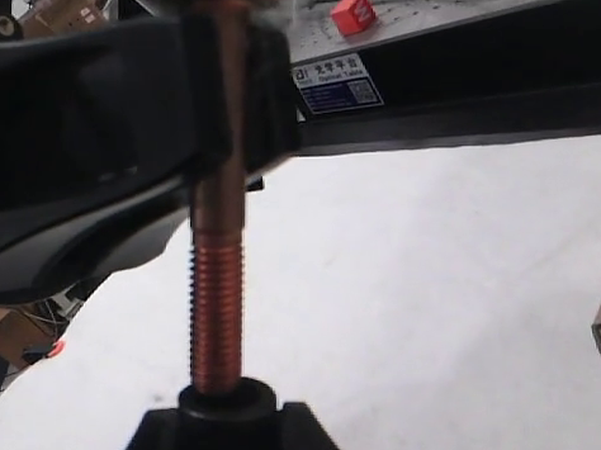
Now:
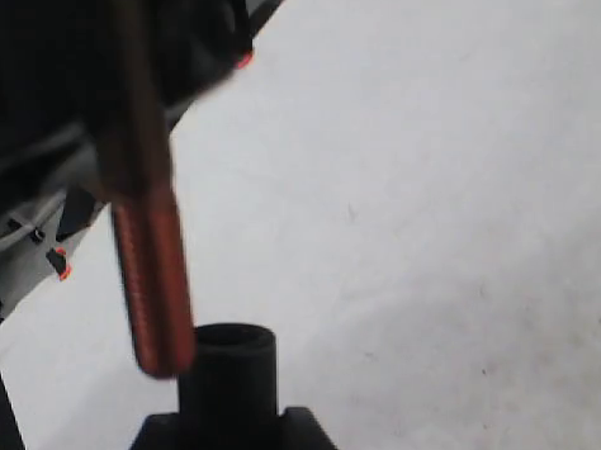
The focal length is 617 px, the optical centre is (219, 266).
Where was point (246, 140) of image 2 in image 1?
[142, 325]
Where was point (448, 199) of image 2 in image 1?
[316, 393]
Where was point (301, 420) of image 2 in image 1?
on the gripper
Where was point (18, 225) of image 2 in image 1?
out of view
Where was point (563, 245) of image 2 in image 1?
[412, 442]
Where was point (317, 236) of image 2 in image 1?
hidden
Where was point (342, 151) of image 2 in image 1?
hidden
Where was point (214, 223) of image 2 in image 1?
[108, 411]
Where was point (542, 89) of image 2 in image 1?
[388, 292]
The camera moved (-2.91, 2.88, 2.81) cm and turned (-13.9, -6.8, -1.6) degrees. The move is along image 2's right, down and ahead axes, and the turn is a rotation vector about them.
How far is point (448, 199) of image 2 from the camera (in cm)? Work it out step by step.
Same point in image 1: (316, 393)
Lens distortion: small
With the camera's turn undone = (316, 393) rotated by (13.9, 6.8, 1.6) degrees = (389, 246)
Shift in x = 389 - 448 = -59 px
Pixels from centre = 389 - 219 = 170 px
Depth = (focal length * move right - pixels from centre * move ahead) / shift = (617 * (-2.91) - 170 * 2.81) / (-59) = (-1795.47 - 477.7) / (-59) = -2273.17 / (-59) = 38.5 cm
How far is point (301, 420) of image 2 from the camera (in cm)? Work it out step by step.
Same point in image 1: it moves with the camera, so can't triangulate
Estimated depth: about 11.0 cm
